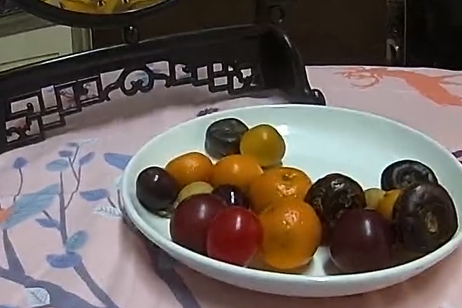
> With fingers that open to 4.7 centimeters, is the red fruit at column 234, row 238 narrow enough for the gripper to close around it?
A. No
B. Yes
B. Yes
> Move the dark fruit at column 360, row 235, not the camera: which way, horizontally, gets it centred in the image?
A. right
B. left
B. left
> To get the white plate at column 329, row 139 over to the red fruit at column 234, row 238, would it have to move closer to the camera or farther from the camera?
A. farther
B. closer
B. closer
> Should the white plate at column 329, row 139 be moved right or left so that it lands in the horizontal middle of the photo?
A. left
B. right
A. left
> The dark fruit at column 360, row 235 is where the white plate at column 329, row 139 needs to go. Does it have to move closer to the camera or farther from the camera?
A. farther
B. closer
B. closer
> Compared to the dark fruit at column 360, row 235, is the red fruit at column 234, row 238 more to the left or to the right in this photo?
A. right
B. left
B. left
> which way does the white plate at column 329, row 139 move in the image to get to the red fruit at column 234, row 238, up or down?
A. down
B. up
A. down
